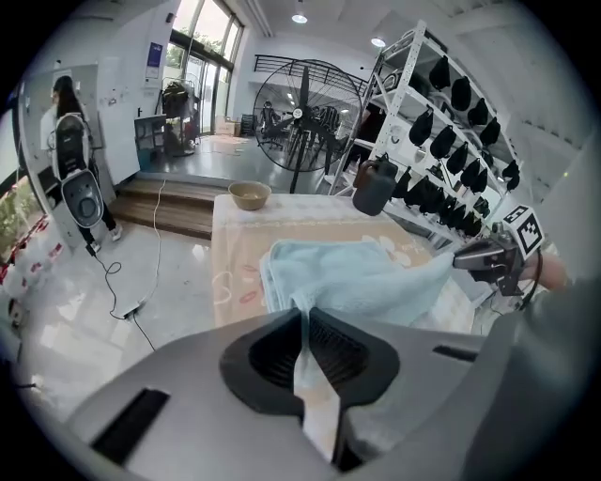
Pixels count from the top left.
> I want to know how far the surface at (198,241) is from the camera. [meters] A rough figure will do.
1.14 m
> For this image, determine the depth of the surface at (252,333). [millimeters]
66 mm
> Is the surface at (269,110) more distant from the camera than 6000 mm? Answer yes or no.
No
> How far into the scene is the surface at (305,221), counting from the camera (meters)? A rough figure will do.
0.41 m
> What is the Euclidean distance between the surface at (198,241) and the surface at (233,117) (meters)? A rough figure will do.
5.23 m
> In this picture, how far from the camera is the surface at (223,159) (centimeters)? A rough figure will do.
203 cm
